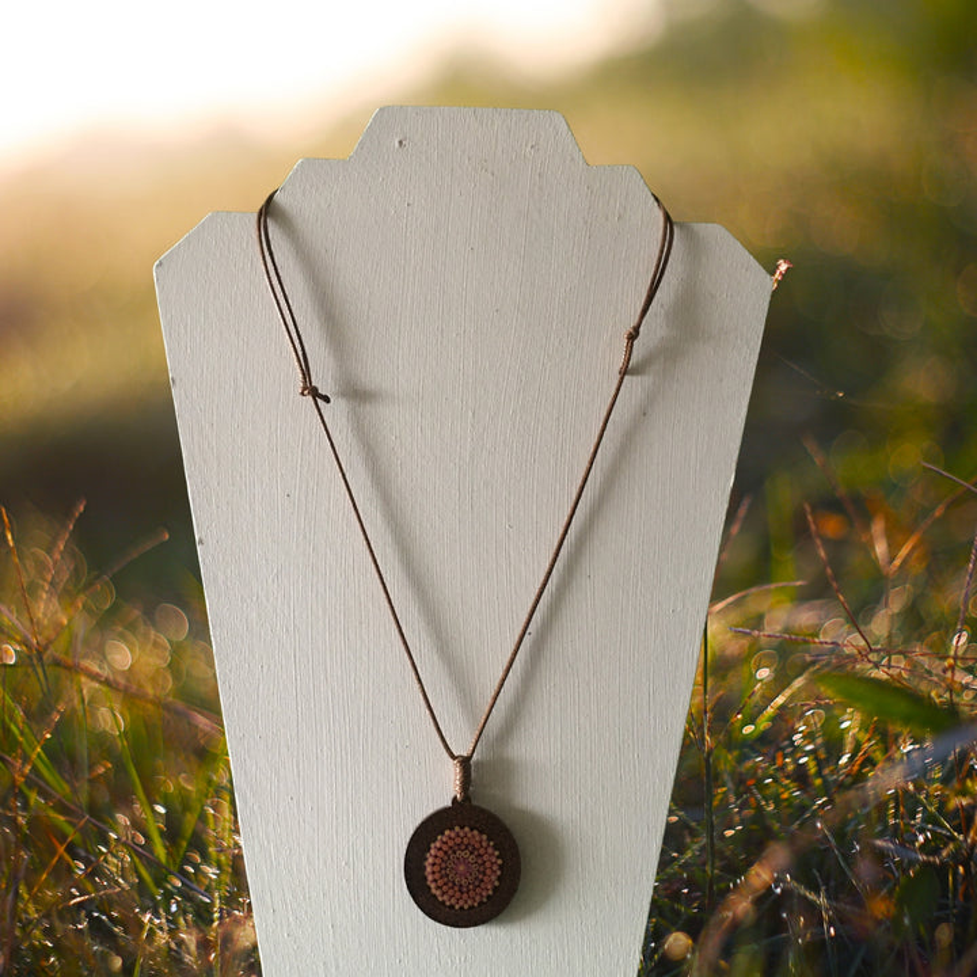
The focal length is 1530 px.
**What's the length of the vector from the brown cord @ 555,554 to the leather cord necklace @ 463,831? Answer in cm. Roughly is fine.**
10cm.

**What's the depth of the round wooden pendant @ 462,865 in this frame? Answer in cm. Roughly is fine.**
54cm.

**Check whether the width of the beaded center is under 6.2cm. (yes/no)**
Yes.

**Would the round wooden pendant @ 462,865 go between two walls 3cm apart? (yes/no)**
No.

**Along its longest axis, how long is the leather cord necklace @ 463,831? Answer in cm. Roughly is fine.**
27cm.

